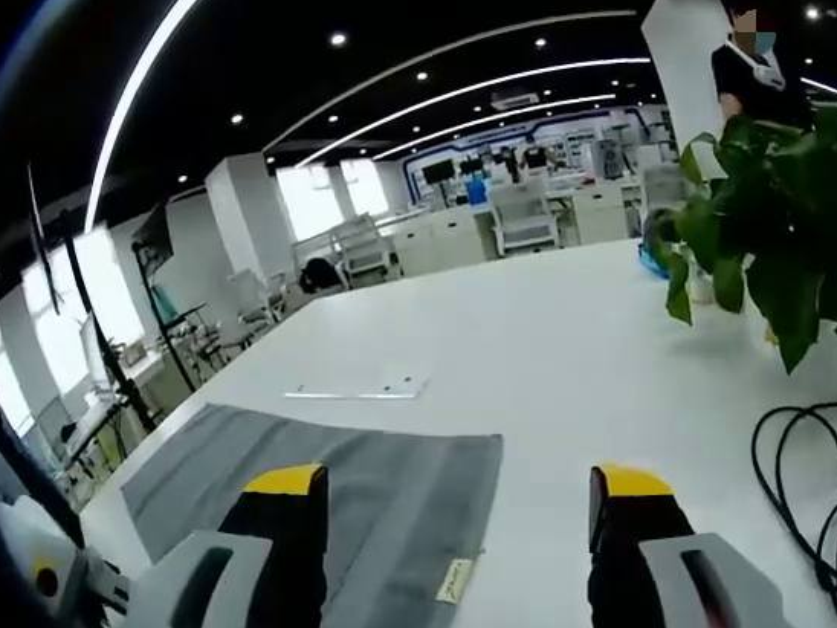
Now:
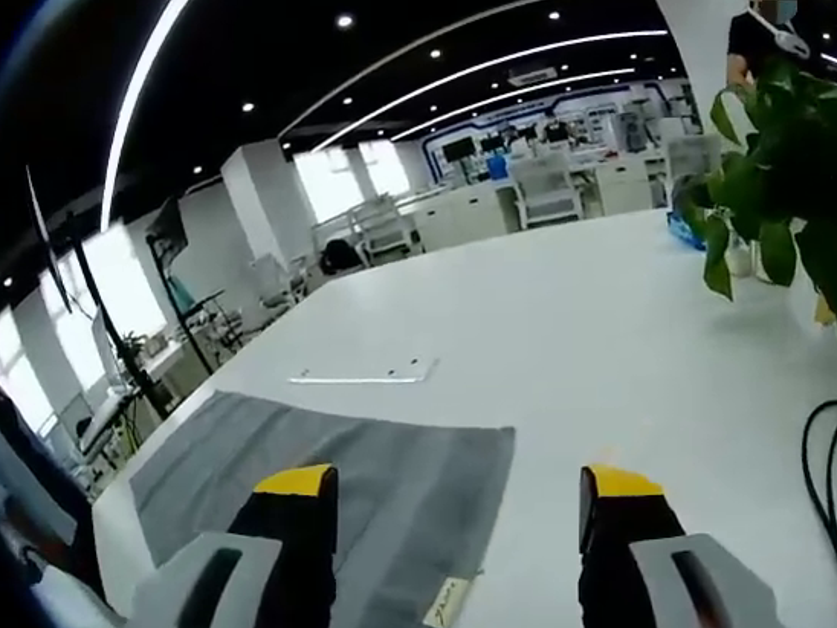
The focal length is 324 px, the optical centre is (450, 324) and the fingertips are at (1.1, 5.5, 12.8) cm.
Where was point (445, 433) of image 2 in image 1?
[440, 441]
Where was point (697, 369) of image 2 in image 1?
[658, 383]
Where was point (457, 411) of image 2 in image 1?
[450, 423]
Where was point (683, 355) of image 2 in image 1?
[646, 372]
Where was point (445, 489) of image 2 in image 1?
[444, 489]
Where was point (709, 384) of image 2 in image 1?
[669, 396]
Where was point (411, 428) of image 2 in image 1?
[409, 438]
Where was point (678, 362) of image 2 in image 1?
[642, 379]
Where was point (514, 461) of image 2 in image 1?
[503, 463]
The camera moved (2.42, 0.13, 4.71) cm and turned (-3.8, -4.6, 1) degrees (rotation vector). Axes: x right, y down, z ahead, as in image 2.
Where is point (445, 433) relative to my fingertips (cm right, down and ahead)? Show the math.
Same point in image 1: (440, 441)
Lens distortion: small
With the camera's turn undone = (440, 441) rotated by (3.8, 4.6, -1) degrees = (468, 417)
Parallax in x = 468 - 445 = 23 px
Pixels from centre = 468 - 450 = 18 px
Depth = (focal length * move right - pixels from centre * move ahead) / parallax = (324 * 2.42 - 18 * 4.71) / 23 = (784.08 - 84.78) / 23 = 699.3 / 23 = 30.4 cm
Right of the camera: about -0.5 cm
Down from the camera: about 10.6 cm
Offset = (right, down, depth) - fingertips = (-0.5, 10.6, 30.4) - (1.1, 5.5, 12.8) = (-1.6, 5.1, 17.6) cm
Between the fingers? no
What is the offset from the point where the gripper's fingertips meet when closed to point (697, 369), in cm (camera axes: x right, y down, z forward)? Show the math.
Same point in image 1: (658, 383)
Lens distortion: too large to triangulate
Estimated depth: about 24.3 cm
Right of the camera: about 23.7 cm
Down from the camera: about 4.3 cm
Offset = (right, down, depth) - fingertips = (23.7, 4.3, 24.3) - (1.1, 5.5, 12.8) = (22.6, -1.2, 11.5) cm
Between the fingers? no
